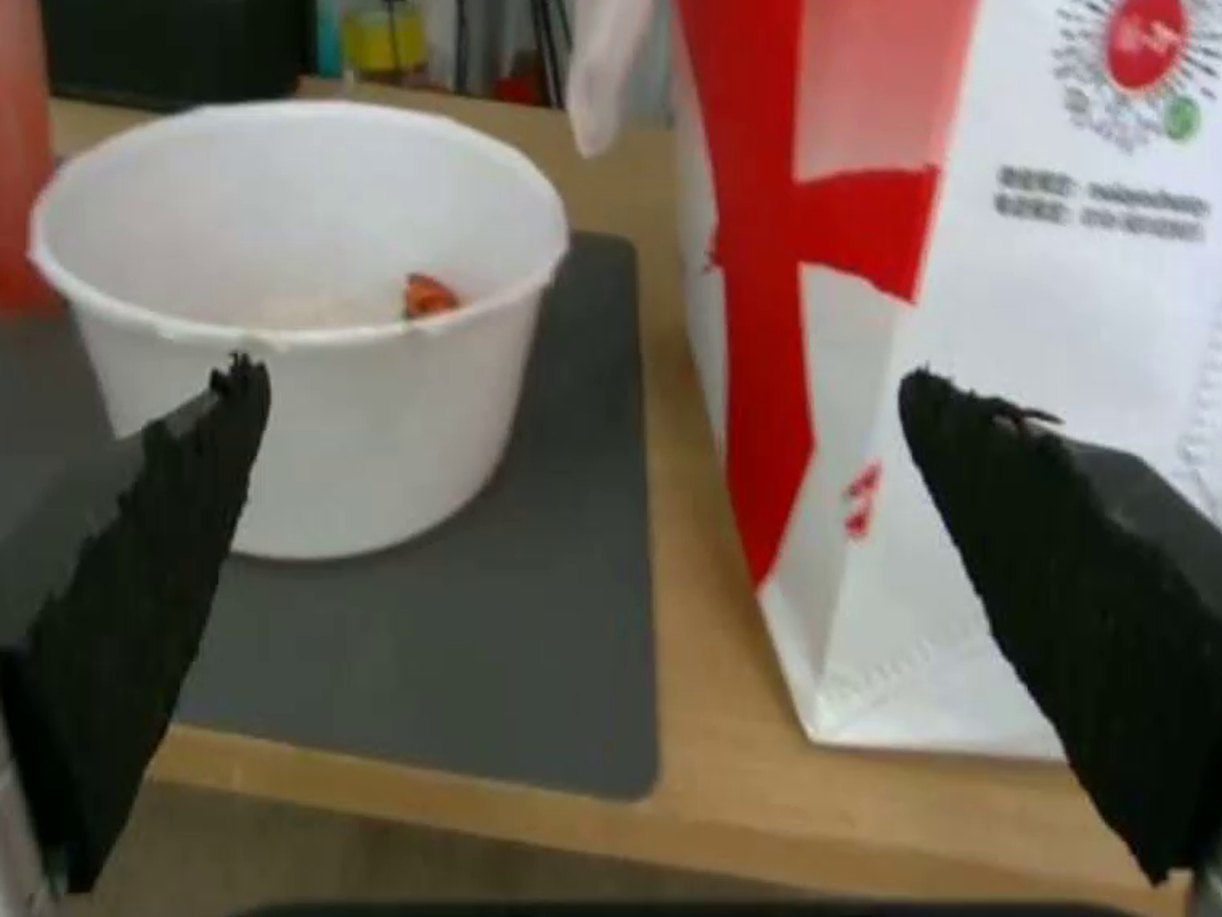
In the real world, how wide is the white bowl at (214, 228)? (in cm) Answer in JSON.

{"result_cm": 21.0}

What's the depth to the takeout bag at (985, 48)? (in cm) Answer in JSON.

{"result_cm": 20.4}

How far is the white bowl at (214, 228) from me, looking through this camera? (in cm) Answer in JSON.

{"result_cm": 44.1}

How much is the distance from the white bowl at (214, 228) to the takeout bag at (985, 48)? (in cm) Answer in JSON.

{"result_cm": 38.1}

